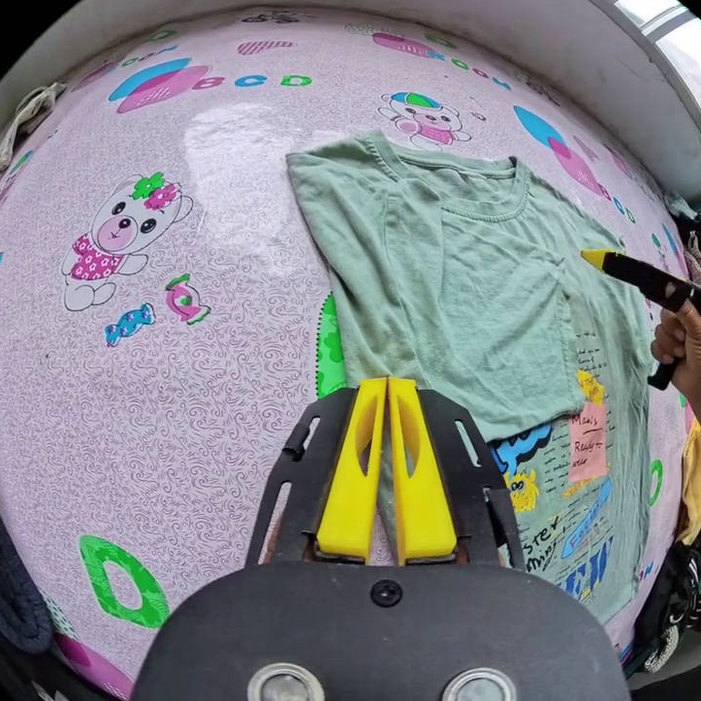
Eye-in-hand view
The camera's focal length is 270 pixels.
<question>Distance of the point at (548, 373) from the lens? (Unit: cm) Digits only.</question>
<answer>22.3</answer>
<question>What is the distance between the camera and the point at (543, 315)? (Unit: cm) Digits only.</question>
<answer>23.1</answer>
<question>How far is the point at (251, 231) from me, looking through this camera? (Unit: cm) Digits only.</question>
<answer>20.2</answer>
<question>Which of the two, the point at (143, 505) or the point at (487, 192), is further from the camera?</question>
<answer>point at (487, 192)</answer>
